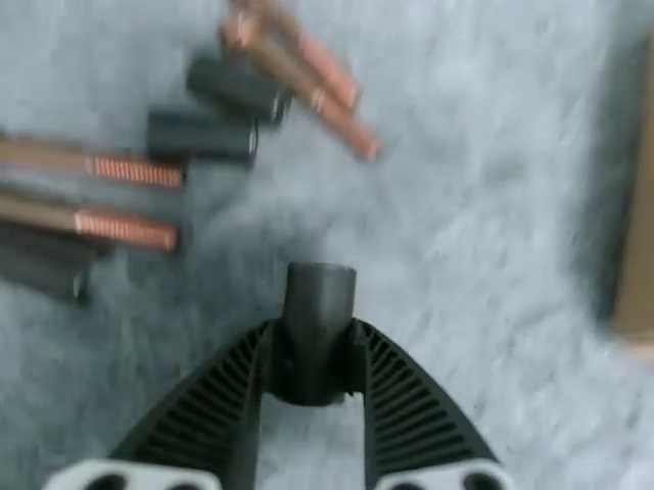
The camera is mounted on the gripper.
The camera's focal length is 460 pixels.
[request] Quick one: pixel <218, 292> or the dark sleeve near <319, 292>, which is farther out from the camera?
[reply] Pixel <218, 292>.
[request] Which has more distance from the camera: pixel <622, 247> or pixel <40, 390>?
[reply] Pixel <622, 247>.
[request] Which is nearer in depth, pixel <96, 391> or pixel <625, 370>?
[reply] Pixel <96, 391>.
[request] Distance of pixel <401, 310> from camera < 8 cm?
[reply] Nope.
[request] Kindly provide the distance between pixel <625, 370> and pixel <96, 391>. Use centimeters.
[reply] Roughly 16.3 cm.
